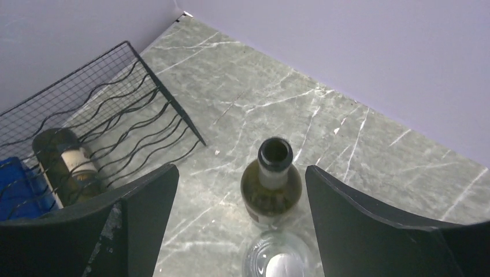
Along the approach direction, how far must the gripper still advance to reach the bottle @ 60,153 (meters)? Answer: About 0.180 m
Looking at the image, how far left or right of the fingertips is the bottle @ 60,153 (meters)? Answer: Left by 0.332 m
